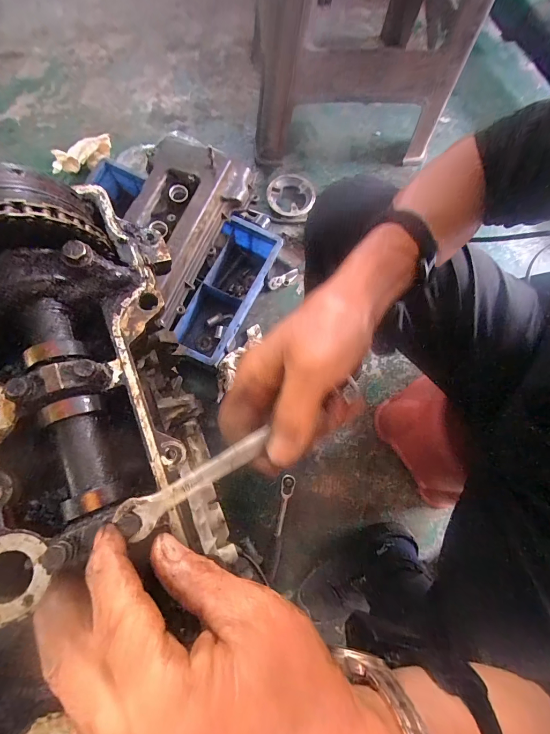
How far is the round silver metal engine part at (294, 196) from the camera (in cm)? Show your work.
Endpoints: (266, 195), (316, 195)
Actual span ≈ 13.0 cm
Span in pixels = 316 - 266 = 50 px
Focal length ≈ 330 px
Depth = focal length · actual span / span in pixels = 330 · 13.0 / 50 = 85.8 cm
